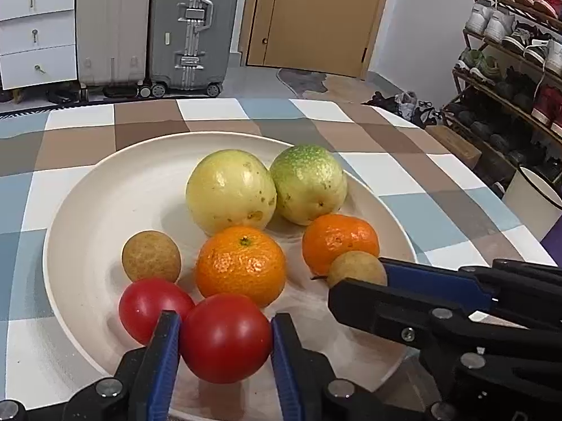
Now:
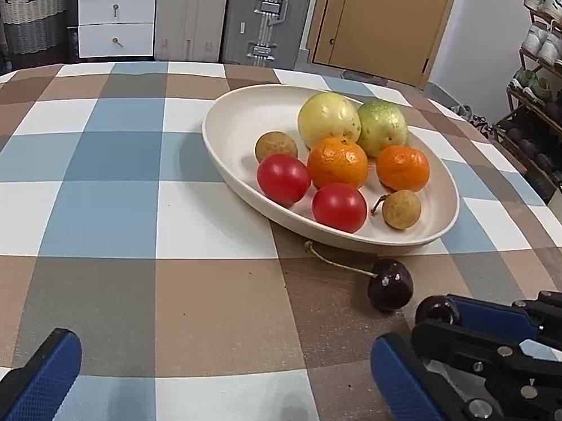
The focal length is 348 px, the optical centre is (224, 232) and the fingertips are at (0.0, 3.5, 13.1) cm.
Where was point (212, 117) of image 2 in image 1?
[64, 214]
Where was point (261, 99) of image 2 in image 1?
[144, 163]
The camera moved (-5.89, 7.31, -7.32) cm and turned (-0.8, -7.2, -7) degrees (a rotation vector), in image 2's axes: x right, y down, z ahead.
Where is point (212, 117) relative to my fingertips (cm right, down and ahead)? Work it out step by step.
In image 1: (64, 214)
Lens distortion: too large to triangulate
Depth: about 28.0 cm
Right of the camera: about -1.0 cm
Down from the camera: about -9.6 cm
Offset = (right, down, depth) - fingertips = (-1.0, -9.6, 28.0) - (0.0, 3.5, 13.1) = (-1.0, -13.1, 14.9) cm
If I closed now, would that point be between the fingertips? no
